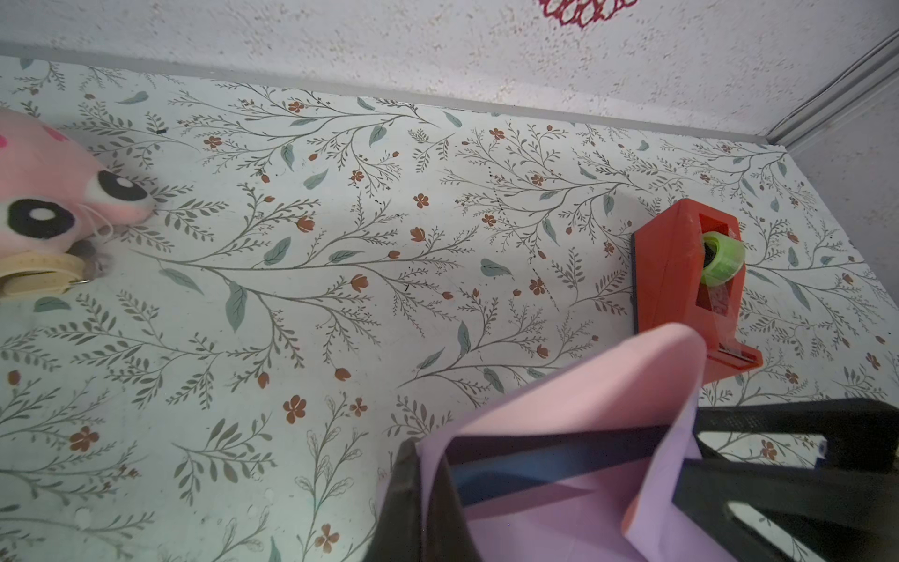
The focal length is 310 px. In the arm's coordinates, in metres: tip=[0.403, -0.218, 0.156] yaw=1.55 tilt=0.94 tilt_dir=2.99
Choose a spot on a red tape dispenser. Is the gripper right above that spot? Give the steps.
Red tape dispenser: pixel (681, 272)
Spot straight below the gripper: (384, 453)
Offset right in the image: about 0.253 m
Offset up in the image: about 0.130 m
Image right, in the arm's axes = (cos(yaw), sin(yaw)) = (cos(1.55), sin(1.55)) = (0.021, 1.000)
Image up, in the arm's axes = (-sin(yaw), cos(yaw)) = (-1.000, 0.021)
Move = offset right * image right + offset up * image up = 0.253 * (0.021, 1.000) + 0.130 * (-1.000, 0.021) = (-0.125, 0.256) m
New position = tip + move = (0.403, -0.218) + (-0.125, 0.256) = (0.278, 0.038) m
Distance to move = sqrt((-0.125)^2 + 0.256^2) = 0.285 m
Lined up (within 0.02 m)? 0.285 >= 0.02, so no
